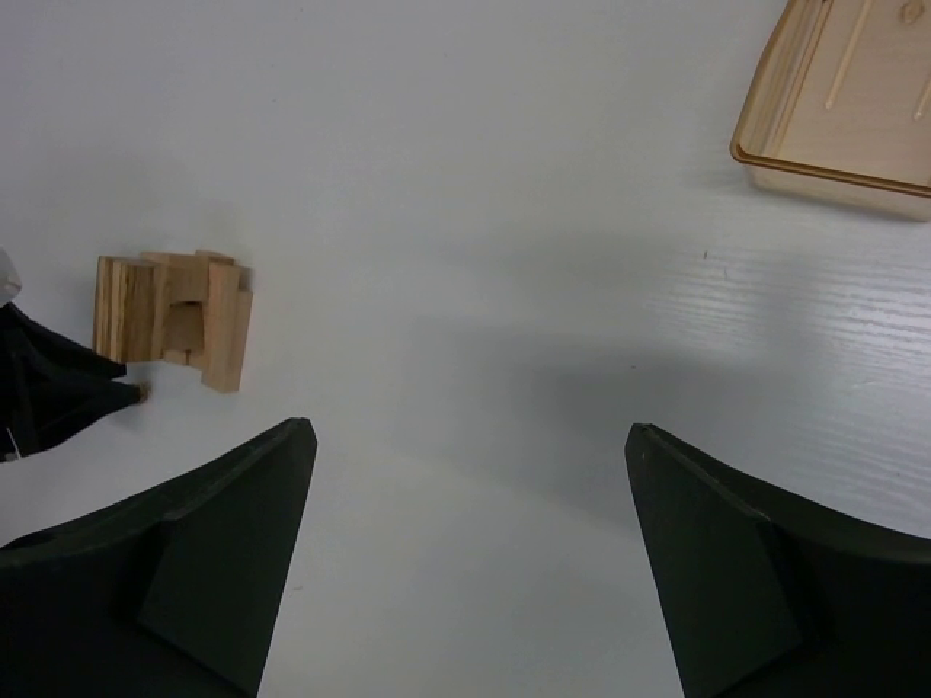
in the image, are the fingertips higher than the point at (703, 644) yes
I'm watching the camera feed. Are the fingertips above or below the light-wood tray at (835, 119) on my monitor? below
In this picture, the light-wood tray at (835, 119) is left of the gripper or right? right
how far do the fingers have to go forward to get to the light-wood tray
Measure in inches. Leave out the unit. 5.9
